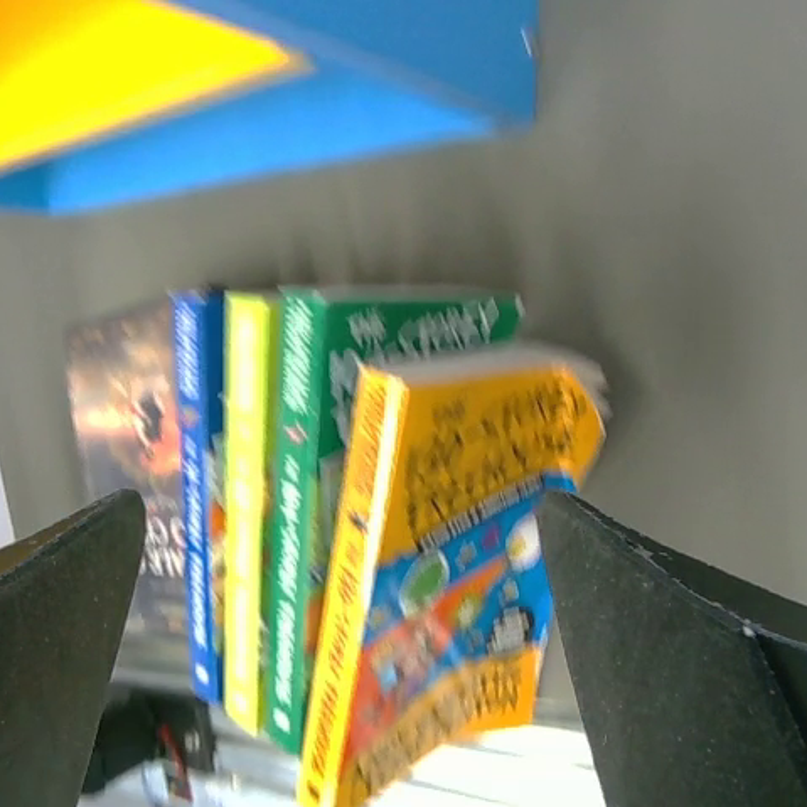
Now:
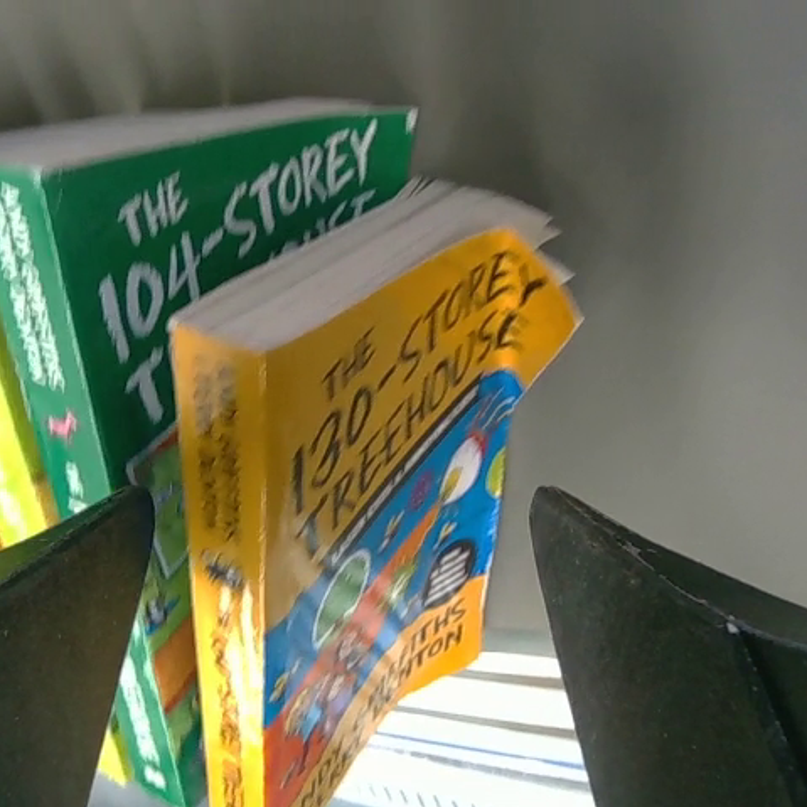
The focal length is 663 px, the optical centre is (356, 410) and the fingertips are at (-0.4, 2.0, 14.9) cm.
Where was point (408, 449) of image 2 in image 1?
[482, 494]
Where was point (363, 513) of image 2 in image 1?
[445, 521]
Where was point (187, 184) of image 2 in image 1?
[382, 315]
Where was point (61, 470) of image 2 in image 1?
[284, 465]
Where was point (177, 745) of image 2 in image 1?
[305, 687]
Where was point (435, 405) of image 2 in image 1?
[507, 474]
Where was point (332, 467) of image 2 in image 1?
[431, 474]
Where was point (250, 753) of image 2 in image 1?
[346, 673]
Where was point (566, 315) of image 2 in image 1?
[597, 432]
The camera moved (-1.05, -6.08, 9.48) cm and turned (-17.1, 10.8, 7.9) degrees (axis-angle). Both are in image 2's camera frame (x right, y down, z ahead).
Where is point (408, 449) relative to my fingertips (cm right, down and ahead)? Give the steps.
Match in image 1: (482, 494)
Lens distortion: small
Without the rotation = (482, 494) rotated by (17.1, -10.8, -7.9) degrees = (352, 285)
Parallax in y = 285 - 449 = -164 px
Pixels from centre = 285 - 410 = -125 px
Depth = (focal length * move down - pixels from centre * move ahead) / parallax = (663 * (-6.08) - (-125) * 9.48) / (-164) = (-4031.04 - (-1185)) / (-164) = -2846.04 / (-164) = 17.4 cm
Right of the camera = (x - centre x) * depth / focal length = (408 - 356) * 17.4 / 663 = 1.4 cm
Down from the camera = (y - centre y) * depth / focal length = (449 - 410) * 17.4 / 663 = 1.0 cm
Offset = (right, down, depth) - fingertips = (1.4, 1.0, 17.4) - (-0.4, 2.0, 14.9) = (1.8, -1.0, 2.5) cm
Is that point where the fingertips would close? no
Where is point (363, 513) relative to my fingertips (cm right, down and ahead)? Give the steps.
Match in image 1: (445, 521)
Lens distortion: small
Without the rotation = (445, 521) rotated by (17.1, -10.8, -7.9) degrees = (319, 317)
Parallax in y = 317 - 513 = -196 px
Pixels from centre = 317 - 410 = -93 px
Depth = (focal length * move down - pixels from centre * move ahead) / parallax = (663 * (-6.08) - (-93) * 9.48) / (-196) = (-4031.04 - (-881.64)) / (-196) = -3149.4 / (-196) = 16.1 cm
Right of the camera = (x - centre x) * depth / focal length = (363 - 356) * 16.1 / 663 = 0.2 cm
Down from the camera = (y - centre y) * depth / focal length = (513 - 410) * 16.1 / 663 = 2.5 cm
Offset = (right, down, depth) - fingertips = (0.2, 2.5, 16.1) - (-0.4, 2.0, 14.9) = (0.6, 0.5, 1.2) cm
Is that point where the fingertips would close? maybe
